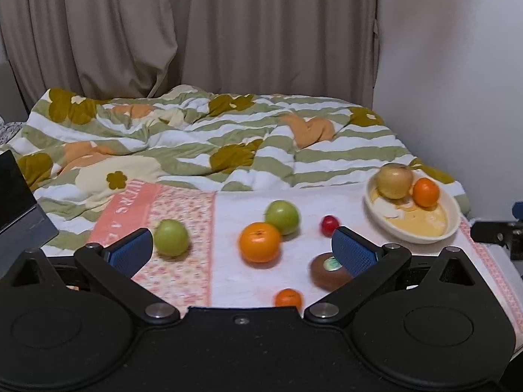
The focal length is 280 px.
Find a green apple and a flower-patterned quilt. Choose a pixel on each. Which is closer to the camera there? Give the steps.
Green apple: pixel (170, 237), depth: about 36.3 cm
Flower-patterned quilt: pixel (77, 150), depth: about 88.0 cm
Comparison: 36.3 < 88.0
Answer: green apple
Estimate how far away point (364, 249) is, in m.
0.11
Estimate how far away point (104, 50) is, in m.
1.21
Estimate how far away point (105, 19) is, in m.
1.12
